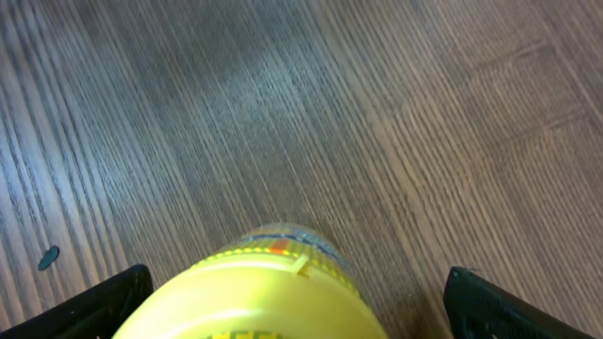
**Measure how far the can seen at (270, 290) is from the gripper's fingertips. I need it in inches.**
1.8

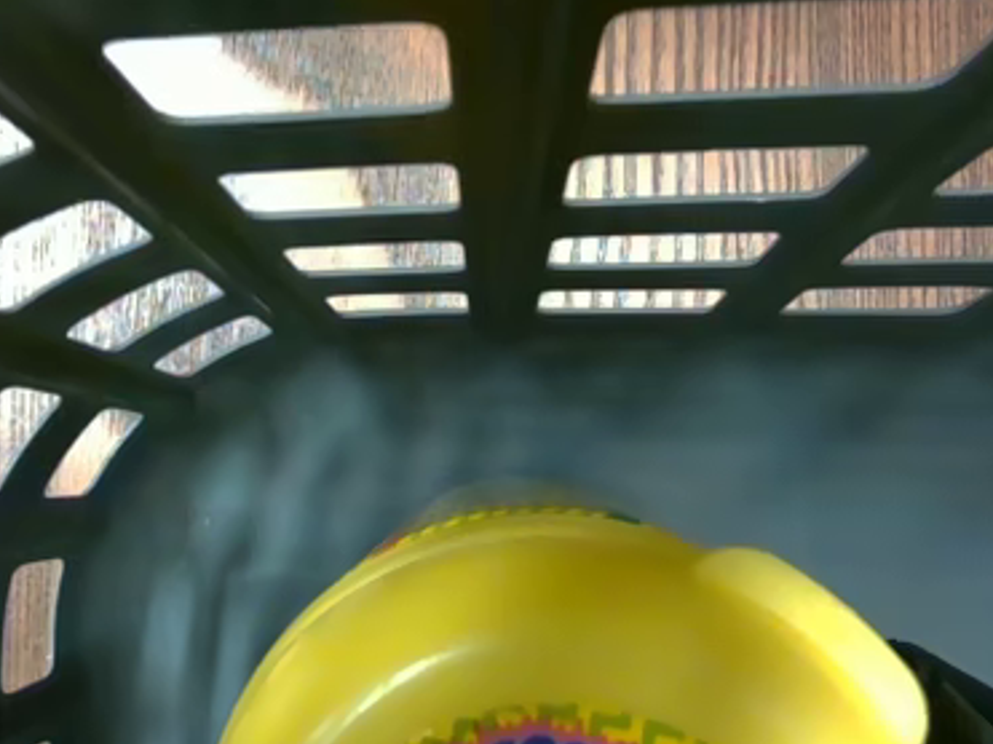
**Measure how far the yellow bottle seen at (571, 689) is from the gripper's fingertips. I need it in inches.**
1.7

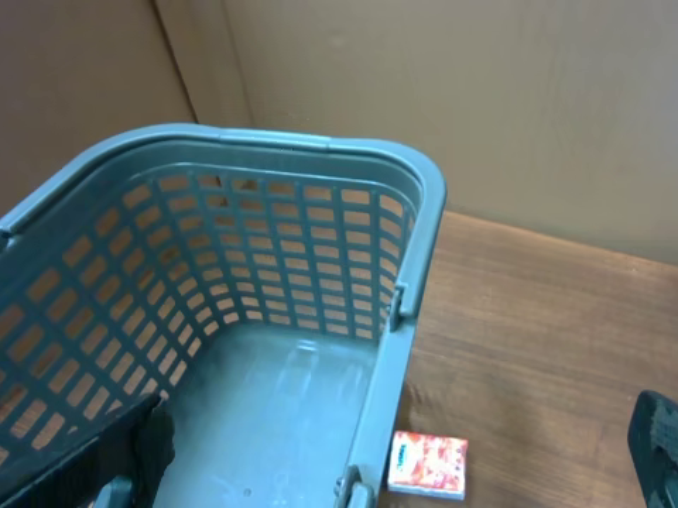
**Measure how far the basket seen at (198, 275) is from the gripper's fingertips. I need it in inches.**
17.6

